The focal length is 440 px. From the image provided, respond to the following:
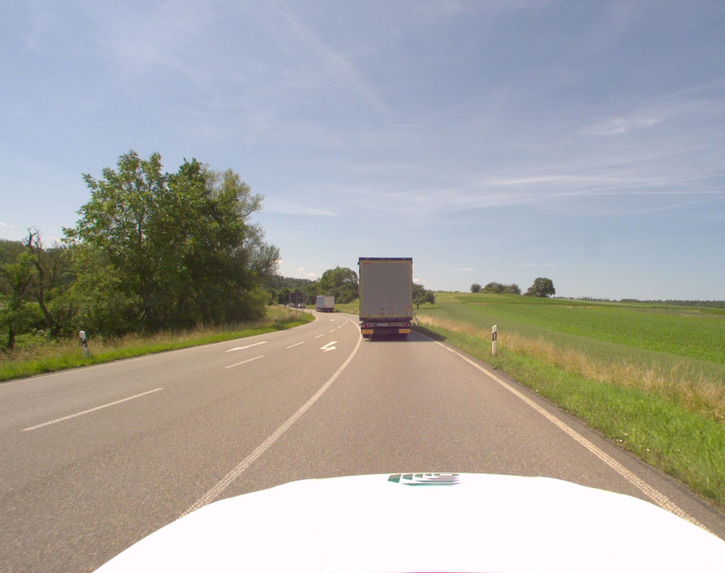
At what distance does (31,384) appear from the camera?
10365 millimetres

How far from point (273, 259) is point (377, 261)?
108ft

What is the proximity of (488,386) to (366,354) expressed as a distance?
6897mm

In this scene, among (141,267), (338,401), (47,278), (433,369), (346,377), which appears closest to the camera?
(338,401)

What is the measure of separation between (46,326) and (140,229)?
8.71 m

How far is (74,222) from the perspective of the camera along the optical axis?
2920 centimetres

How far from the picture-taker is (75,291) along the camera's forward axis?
98.8 ft

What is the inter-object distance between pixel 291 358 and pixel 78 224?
21743 millimetres

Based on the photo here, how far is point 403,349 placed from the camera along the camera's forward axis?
16393 millimetres

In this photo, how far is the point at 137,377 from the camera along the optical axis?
11041mm

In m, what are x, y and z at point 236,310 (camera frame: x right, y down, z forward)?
(-13.23, 2.72, 49.35)

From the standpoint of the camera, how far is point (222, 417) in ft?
21.5

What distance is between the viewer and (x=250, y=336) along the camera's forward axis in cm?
2649

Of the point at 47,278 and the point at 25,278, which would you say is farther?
the point at 47,278

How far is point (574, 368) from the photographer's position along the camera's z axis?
10.00 metres

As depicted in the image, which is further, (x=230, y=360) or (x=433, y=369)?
(x=230, y=360)

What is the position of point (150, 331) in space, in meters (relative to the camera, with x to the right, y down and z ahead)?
(-14.08, 3.11, 31.59)

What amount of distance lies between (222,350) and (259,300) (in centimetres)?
4034

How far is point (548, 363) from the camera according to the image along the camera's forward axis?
11441 mm

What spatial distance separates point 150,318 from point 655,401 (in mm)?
32110

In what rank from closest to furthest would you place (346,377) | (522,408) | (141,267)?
(522,408), (346,377), (141,267)

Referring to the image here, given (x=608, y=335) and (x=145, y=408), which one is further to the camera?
(x=608, y=335)

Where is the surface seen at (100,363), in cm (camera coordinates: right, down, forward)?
(-772, 234, 1413)
